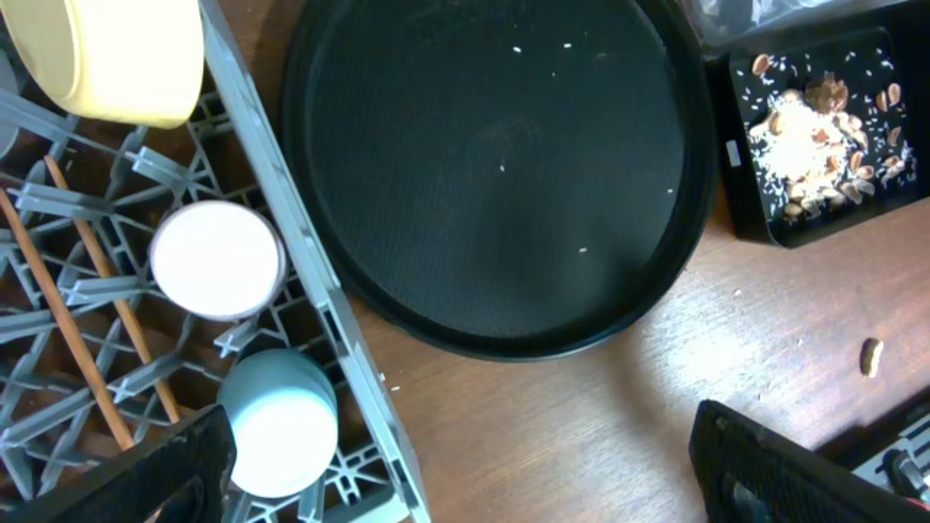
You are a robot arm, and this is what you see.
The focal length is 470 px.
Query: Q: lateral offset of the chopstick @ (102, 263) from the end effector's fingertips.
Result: 9.0 inches left.
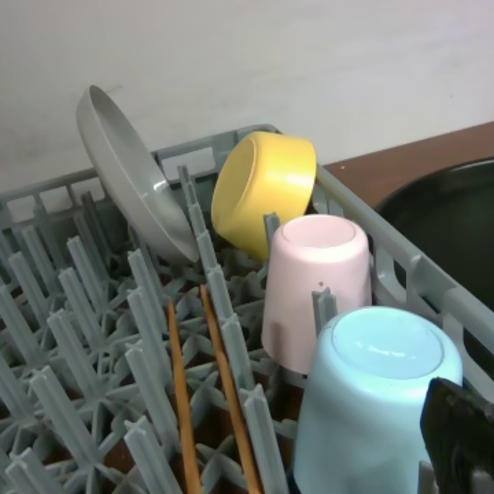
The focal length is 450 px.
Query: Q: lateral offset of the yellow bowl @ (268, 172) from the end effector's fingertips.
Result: 1.8 inches right.
